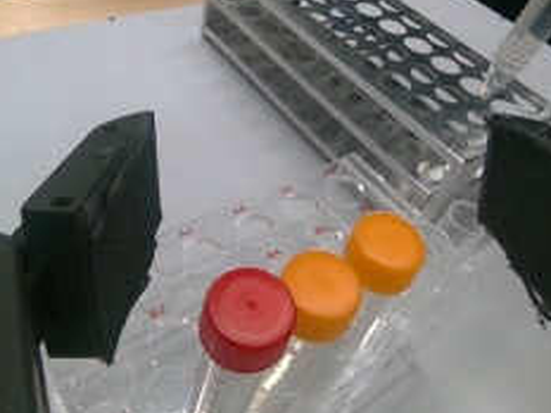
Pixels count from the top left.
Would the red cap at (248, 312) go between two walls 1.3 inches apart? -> yep
